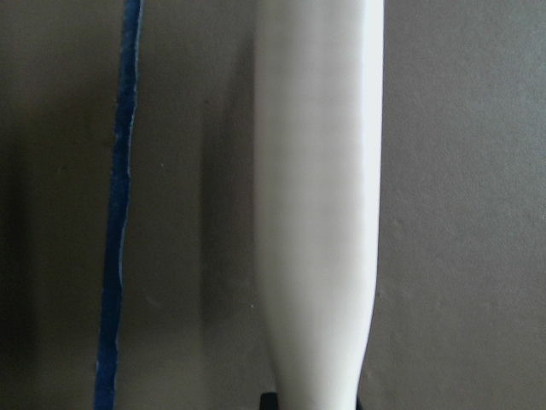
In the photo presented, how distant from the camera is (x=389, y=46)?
0.196 metres

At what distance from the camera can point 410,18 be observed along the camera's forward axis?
0.645ft

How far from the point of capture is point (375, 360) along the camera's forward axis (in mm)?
198

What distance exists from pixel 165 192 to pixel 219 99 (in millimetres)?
53

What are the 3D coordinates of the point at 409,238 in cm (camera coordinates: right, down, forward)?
(6.8, 1.8, 19.8)

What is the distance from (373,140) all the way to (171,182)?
4.56 inches

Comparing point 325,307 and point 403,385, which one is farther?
point 403,385

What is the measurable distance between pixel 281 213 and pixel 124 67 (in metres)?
0.135

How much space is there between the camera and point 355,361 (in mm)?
106

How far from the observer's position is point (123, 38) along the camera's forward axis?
0.193m

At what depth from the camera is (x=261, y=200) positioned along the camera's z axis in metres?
0.109

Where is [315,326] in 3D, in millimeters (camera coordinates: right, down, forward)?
(11, 32, 102)

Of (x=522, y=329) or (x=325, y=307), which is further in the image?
(x=522, y=329)

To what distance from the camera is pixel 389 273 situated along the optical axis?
0.648 feet

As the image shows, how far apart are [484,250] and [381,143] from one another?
0.245 ft

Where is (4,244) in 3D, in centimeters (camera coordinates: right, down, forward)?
(-13.2, 2.0, 19.2)

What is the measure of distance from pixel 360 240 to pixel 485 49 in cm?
15.2

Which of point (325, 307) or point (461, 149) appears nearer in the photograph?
point (325, 307)

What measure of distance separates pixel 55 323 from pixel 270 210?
0.148 m

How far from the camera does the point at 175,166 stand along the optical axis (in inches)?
7.66

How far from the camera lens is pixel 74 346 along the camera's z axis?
0.635ft
